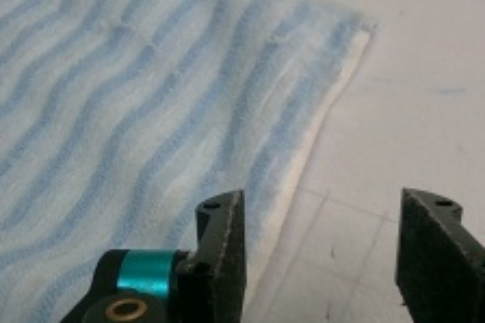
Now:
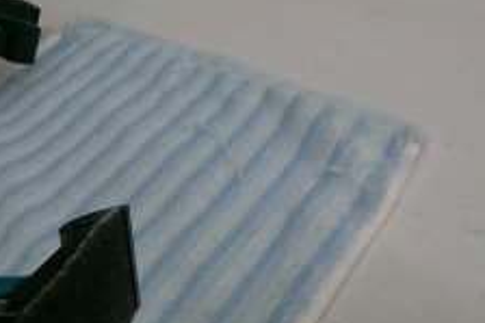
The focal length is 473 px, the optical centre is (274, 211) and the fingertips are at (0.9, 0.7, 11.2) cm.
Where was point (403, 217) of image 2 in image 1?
[367, 84]
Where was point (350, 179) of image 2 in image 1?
[297, 65]
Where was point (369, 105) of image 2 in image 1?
out of view
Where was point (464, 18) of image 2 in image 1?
out of view
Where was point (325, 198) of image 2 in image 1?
[273, 84]
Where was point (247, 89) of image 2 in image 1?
out of view
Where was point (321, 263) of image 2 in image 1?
[277, 150]
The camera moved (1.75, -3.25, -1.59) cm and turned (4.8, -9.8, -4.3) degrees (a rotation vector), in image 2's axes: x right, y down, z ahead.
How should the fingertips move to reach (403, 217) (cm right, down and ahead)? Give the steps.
Match in image 1: (367, 84)
Lens distortion: small
Without the rotation = (367, 84) rotated by (-4.8, 9.8, 4.3) degrees = (460, 131)
Disparity in y = 131 - 217 = -86 px
Pixels from centre = 131 - 211 = -80 px
Depth = (focal length · move down - pixels from centre · move ahead) / disparity = (473 · (-3.25) - (-80) · (-1.59)) / (-86) = (-1537.25 - 127.2) / (-86) = -1664.45 / (-86) = 19.4 cm
Right of the camera = (x - centre x) · depth / focal length = (403 - 274) · 19.4 / 473 = 5.3 cm
Down from the camera = (y - centre y) · depth / focal length = (217 - 211) · 19.4 / 473 = 0.2 cm
From the fingertips = (right, down, depth) - fingertips = (5.3, 0.2, 19.4) - (0.9, 0.7, 11.2) = (4.4, -0.5, 8.2) cm
Would closing now pinch that exact spot? no
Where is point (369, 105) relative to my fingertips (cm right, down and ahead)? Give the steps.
Match in image 1: out of view, so can't triangulate
Estimated depth ≈ 23.8 cm
Right of the camera = (x - centre x) · depth / focal length = (369 - 274) · 23.8 / 473 = 4.8 cm
Down from the camera = (y - centre y) · depth / focal length = (105 - 211) · 23.8 / 473 = -5.3 cm
From the fingertips = (right, down, depth) - fingertips = (4.8, -5.3, 23.8) - (0.9, 0.7, 11.2) = (3.9, -6.0, 12.6) cm
Would closing now pinch that exact spot? no
